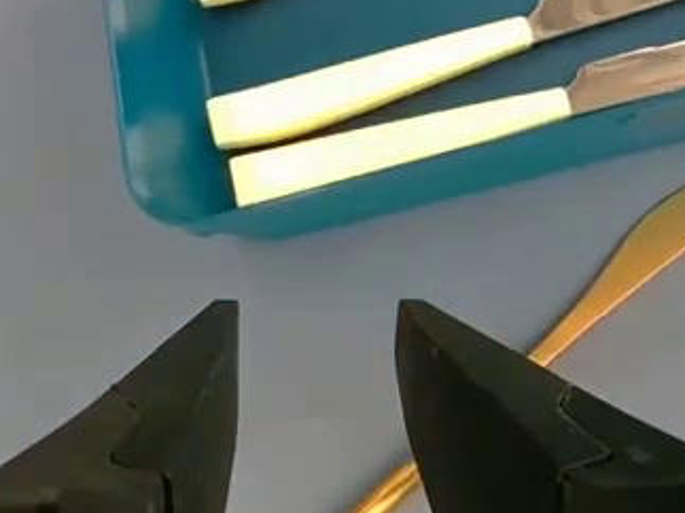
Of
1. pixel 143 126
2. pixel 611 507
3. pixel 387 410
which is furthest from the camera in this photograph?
pixel 387 410

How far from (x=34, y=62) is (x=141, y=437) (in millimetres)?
249

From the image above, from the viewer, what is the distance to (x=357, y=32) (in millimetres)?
246

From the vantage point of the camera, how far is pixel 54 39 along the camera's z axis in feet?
0.877

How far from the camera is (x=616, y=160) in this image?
22.7 cm

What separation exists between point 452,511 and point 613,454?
29 millimetres

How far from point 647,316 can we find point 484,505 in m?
0.157

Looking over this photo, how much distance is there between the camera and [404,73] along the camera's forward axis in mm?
230

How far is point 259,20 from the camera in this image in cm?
25.3

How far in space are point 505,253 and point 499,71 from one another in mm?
62

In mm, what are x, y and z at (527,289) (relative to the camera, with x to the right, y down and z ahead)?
(57, 10, 224)

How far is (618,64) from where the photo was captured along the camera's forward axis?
0.226m

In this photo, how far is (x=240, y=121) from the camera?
0.231 meters

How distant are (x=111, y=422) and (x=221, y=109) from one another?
0.181 m

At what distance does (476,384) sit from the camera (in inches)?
3.18

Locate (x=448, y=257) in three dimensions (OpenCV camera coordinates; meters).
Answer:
(0.033, 0.000, 0.230)

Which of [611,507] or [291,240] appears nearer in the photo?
[611,507]

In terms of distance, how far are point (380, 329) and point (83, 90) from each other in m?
0.148

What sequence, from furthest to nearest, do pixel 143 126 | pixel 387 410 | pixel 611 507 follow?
pixel 387 410, pixel 143 126, pixel 611 507

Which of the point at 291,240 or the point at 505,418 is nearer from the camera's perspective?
the point at 505,418

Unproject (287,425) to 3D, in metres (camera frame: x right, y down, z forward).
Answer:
(-0.019, 0.055, 0.229)

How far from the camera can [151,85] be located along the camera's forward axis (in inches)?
8.06
